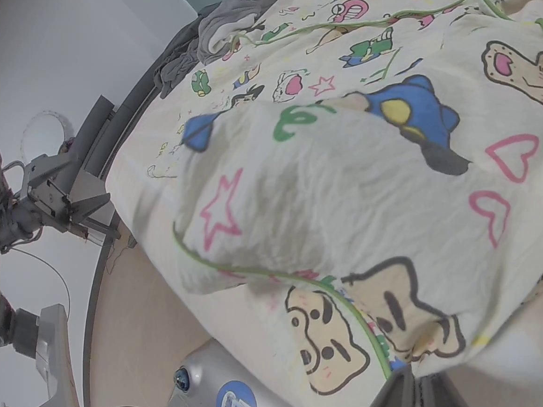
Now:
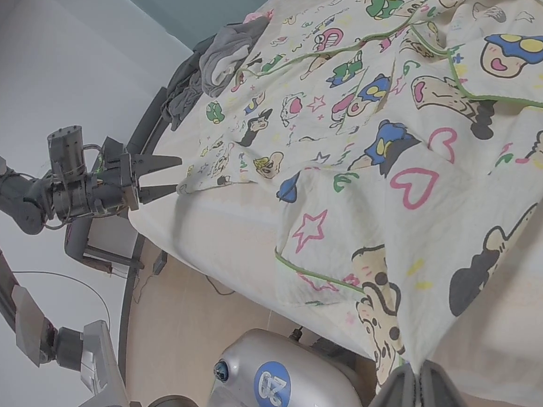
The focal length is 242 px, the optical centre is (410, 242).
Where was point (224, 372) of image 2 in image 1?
[185, 381]
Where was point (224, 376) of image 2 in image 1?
[185, 386]
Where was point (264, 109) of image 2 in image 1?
[255, 85]
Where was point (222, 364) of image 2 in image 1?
[183, 372]
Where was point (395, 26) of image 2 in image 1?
[440, 5]
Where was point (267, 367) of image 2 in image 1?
[231, 387]
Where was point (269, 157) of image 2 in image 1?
hidden
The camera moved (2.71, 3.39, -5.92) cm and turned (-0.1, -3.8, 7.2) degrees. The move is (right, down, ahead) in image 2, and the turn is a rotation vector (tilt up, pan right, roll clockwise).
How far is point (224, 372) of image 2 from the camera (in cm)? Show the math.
Same point in image 1: (185, 381)
Lens distortion: too large to triangulate
Depth ~ 39.0 cm
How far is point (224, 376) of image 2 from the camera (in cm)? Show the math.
Same point in image 1: (185, 386)
Lens distortion: too large to triangulate
Depth ~ 38.8 cm
